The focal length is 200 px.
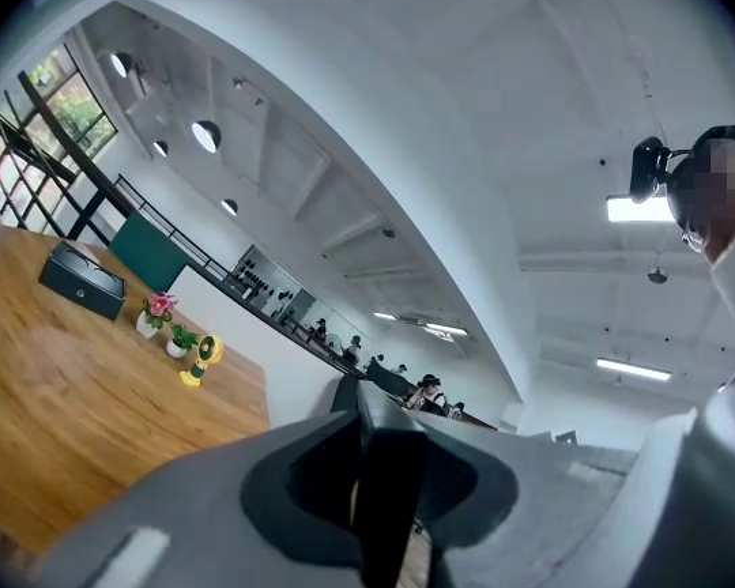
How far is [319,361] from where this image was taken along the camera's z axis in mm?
1127

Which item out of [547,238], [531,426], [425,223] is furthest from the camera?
[531,426]

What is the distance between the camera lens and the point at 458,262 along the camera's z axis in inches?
74.35

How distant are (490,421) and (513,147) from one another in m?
4.781

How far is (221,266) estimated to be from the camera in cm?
517.6

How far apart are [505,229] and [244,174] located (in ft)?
20.081

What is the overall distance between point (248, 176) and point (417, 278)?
16.873 feet

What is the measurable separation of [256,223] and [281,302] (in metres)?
2.437

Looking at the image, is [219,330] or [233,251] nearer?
[219,330]

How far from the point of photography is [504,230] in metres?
2.314

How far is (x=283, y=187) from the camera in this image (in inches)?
182.22

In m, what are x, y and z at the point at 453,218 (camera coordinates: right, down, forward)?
(0.842, -0.753, 1.879)

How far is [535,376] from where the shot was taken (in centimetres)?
346.6

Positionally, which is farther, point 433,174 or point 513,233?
point 513,233

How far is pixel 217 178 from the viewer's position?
4.485 m

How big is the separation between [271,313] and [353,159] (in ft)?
18.214

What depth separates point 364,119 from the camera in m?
1.325

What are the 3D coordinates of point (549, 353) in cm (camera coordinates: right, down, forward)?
(393.3, 122.2, 344.1)

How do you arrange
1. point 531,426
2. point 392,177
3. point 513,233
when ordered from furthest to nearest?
point 531,426 → point 513,233 → point 392,177

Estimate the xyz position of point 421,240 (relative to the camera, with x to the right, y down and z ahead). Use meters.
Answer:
(0.446, -0.453, 1.663)

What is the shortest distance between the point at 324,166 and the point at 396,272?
9.080 ft

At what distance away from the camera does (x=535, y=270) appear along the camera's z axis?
2399 millimetres

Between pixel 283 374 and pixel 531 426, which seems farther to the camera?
pixel 531 426
